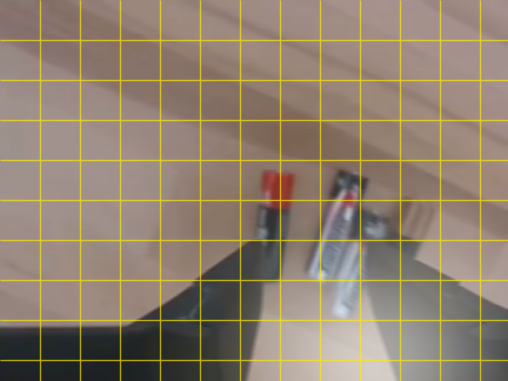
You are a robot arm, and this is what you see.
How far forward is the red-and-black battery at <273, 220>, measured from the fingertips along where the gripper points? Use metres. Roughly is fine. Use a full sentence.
The gripper's remaining advance to be level with the red-and-black battery at <273, 220> is 0.04m.
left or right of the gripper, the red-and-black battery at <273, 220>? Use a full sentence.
From the hand's current position, the red-and-black battery at <273, 220> is to the left.
